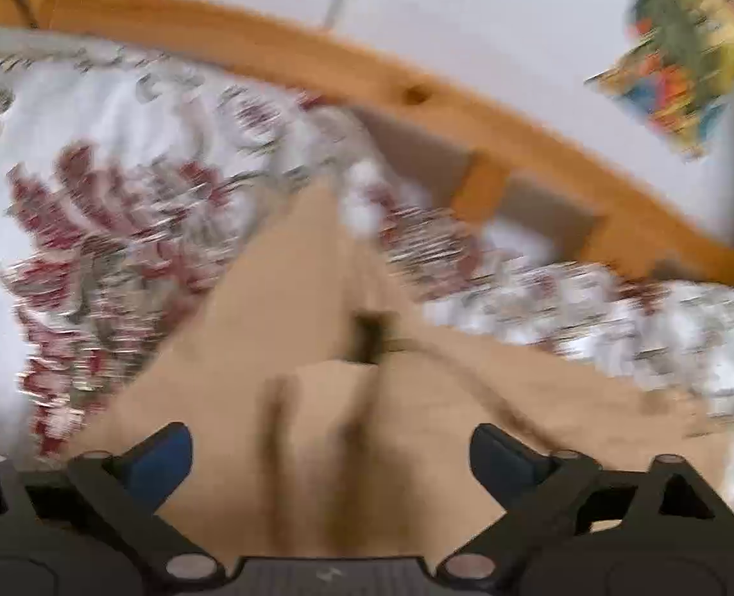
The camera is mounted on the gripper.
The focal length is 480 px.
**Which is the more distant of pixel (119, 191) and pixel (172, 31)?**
Pixel (172, 31).

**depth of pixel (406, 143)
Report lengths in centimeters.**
46.5 centimeters.

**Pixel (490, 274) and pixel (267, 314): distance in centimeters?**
26.3 centimeters.

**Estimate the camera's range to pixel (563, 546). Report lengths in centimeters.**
6.1 centimeters.

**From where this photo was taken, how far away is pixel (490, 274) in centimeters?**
45.1 centimeters.

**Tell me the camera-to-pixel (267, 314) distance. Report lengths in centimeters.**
25.5 centimeters.

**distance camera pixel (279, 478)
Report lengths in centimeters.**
20.7 centimeters.

